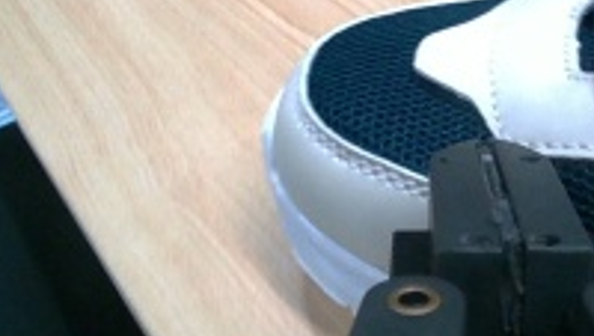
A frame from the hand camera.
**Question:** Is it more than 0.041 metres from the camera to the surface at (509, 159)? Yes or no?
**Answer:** yes

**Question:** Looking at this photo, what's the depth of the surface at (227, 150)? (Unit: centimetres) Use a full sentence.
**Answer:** The distance between the lens and the surface at (227, 150) is 19.4 centimetres.

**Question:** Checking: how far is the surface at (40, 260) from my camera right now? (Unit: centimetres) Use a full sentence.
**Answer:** The camera is separated from the surface at (40, 260) by 28.2 centimetres.

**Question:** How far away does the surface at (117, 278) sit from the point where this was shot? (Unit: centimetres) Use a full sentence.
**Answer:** The surface at (117, 278) lies at roughly 17.2 centimetres from the camera.

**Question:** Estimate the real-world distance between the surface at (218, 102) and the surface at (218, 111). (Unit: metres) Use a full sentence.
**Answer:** The actual distance between the surface at (218, 102) and the surface at (218, 111) is close to 0.004 metres.

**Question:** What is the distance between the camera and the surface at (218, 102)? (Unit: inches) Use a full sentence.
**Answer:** The estimated depth of the surface at (218, 102) from the camera is 8.2 inches.

